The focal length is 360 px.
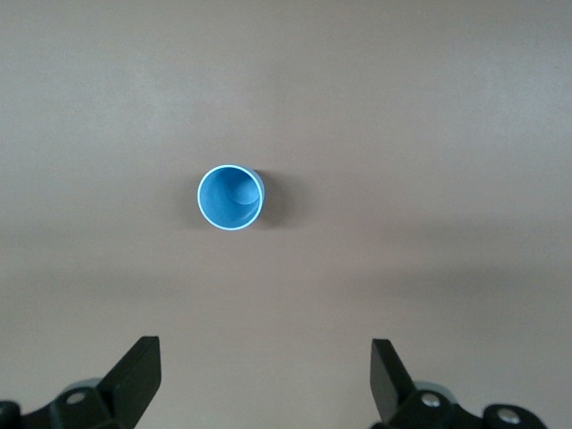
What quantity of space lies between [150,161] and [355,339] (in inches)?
16.33

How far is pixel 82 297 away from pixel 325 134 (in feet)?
1.509

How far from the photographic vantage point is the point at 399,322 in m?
0.557

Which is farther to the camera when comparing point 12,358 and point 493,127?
point 12,358

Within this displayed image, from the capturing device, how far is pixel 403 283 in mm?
545

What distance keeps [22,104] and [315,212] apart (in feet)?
1.494

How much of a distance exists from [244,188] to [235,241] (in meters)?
0.081

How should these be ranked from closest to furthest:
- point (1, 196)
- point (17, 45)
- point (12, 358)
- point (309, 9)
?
point (309, 9), point (17, 45), point (1, 196), point (12, 358)

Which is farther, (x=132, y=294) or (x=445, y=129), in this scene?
(x=132, y=294)

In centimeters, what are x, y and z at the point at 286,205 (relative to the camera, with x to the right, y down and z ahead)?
(0.0, -1.3, 53.4)

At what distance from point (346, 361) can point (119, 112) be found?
0.513m

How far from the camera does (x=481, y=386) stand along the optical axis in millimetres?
569

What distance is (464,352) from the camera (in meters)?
0.560

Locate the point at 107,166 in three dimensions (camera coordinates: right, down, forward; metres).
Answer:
(-0.264, -0.071, 0.538)

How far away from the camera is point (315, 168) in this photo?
0.521 metres

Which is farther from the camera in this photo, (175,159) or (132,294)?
(132,294)

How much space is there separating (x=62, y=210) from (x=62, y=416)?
1.772 ft

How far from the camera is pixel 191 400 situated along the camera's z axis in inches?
23.83

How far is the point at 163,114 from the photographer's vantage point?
519 mm

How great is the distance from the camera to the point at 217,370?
0.592 meters

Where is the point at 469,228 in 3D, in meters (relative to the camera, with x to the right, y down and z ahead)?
(0.270, 0.020, 0.524)

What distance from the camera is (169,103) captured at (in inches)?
20.32

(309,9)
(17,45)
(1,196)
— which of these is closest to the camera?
(309,9)
